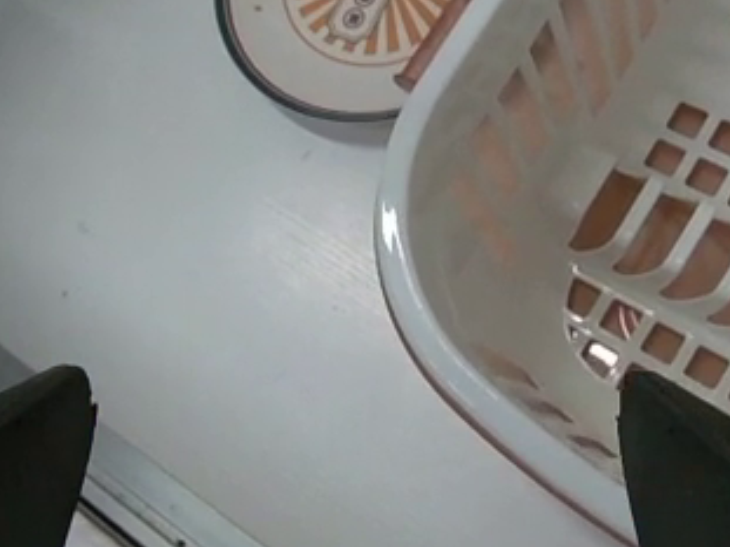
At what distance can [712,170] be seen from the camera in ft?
1.419

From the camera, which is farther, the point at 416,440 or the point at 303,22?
the point at 303,22

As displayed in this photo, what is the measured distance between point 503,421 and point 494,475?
0.168 metres

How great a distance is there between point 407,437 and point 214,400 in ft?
0.352

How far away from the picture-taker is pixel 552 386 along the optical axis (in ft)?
1.395

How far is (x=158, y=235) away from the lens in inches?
20.69

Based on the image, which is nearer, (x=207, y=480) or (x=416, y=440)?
(x=416, y=440)

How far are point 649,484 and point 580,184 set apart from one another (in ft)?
0.940

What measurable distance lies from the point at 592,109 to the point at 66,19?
0.349 metres

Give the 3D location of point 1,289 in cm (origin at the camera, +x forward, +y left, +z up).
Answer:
(55.0, 21.6, -1.0)

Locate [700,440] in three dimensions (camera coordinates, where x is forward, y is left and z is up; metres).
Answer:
(0.111, -0.041, -0.020)

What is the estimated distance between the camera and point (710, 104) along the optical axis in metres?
0.438

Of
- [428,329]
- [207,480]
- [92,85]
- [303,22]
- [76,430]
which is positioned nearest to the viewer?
[76,430]

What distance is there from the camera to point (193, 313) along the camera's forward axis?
19.94 inches

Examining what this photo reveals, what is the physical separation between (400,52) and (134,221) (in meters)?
0.179

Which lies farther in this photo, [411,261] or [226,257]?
[226,257]

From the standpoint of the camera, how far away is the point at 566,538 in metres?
0.418

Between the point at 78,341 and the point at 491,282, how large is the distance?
254 millimetres

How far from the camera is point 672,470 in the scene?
0.401 ft

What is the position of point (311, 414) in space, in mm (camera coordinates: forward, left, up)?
(471, 27, -72)

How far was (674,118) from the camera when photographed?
443 mm

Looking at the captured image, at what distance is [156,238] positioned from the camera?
1.725ft

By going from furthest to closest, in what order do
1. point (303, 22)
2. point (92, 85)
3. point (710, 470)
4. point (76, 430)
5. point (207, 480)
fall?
1. point (92, 85)
2. point (303, 22)
3. point (207, 480)
4. point (76, 430)
5. point (710, 470)
